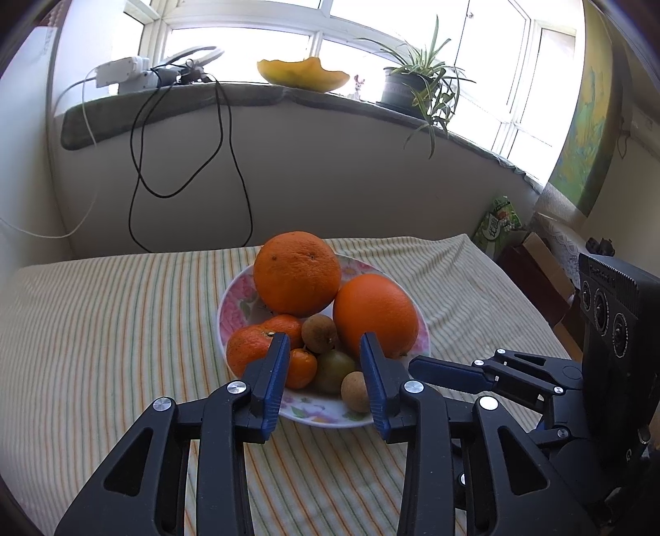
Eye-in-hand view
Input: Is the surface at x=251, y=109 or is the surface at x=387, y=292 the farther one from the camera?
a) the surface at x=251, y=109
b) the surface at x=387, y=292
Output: a
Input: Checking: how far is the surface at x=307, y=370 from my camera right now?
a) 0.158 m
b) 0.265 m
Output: a
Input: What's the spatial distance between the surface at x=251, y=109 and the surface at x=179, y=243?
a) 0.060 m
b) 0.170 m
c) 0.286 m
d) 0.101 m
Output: c
